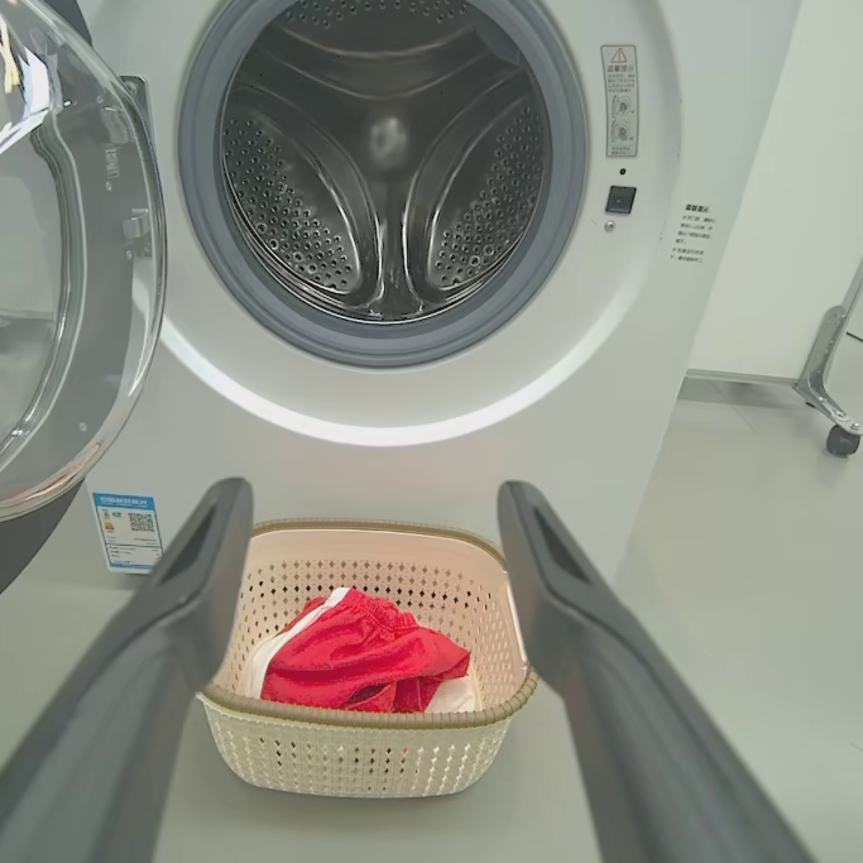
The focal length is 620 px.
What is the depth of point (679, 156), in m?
0.457
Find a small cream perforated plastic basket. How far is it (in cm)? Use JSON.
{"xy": [303, 751], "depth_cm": 46.0}
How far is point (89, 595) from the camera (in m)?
0.620
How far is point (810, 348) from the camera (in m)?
1.086
